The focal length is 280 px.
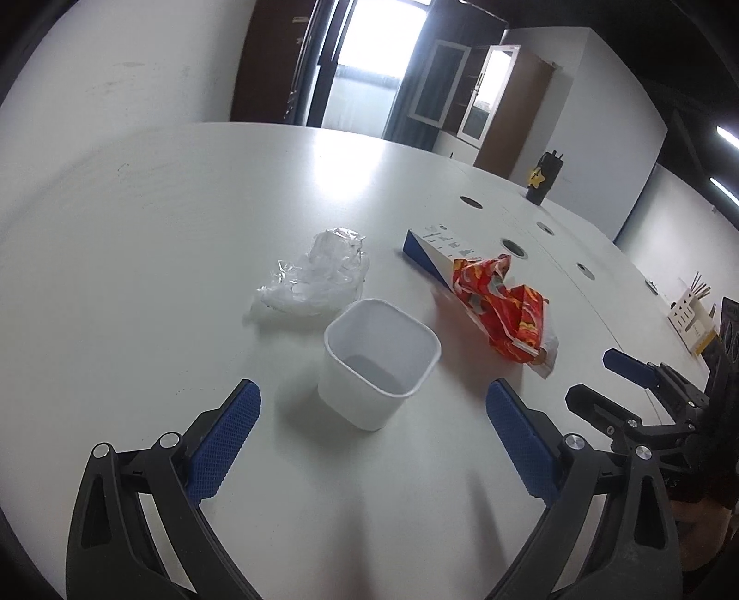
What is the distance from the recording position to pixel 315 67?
209.8 centimetres

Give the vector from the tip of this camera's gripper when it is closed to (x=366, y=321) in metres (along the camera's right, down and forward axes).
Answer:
(-0.005, -0.024, 0.060)

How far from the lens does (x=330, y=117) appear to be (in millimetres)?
2691

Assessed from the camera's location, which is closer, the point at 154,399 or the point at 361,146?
the point at 154,399

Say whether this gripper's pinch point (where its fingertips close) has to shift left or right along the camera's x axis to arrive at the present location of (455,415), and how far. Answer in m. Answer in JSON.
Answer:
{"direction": "right", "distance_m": 0.063}

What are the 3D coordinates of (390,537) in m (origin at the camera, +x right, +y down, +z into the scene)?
(0.010, 0.135, 0.125)

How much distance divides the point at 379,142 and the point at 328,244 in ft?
2.562

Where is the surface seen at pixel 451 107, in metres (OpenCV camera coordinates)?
(0.782, -2.012, 2.285)

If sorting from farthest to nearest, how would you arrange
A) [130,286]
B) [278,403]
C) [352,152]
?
[352,152], [130,286], [278,403]

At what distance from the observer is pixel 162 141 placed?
1.642 feet

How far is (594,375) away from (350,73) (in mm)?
3399

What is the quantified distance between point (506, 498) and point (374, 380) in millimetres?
138

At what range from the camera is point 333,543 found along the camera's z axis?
0.116 metres

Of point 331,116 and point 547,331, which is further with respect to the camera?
point 331,116

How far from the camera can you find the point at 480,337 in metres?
0.273

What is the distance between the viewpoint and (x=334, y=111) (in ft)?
8.671

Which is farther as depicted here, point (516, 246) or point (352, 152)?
point (352, 152)

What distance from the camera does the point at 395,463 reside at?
0.163 meters

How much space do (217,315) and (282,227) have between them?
153 mm

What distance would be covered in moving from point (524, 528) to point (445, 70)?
334.3cm

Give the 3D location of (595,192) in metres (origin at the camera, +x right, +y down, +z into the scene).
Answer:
(2.087, -1.074, 1.912)

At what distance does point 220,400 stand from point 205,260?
0.153m

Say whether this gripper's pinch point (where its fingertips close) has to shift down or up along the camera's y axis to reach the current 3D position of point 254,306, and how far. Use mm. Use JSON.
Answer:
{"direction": "up", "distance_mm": 35}

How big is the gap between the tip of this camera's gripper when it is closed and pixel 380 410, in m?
0.033

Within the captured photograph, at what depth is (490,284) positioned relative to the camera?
221 millimetres

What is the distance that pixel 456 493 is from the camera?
0.154 meters

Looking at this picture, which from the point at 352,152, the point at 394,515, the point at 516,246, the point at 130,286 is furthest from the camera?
the point at 352,152
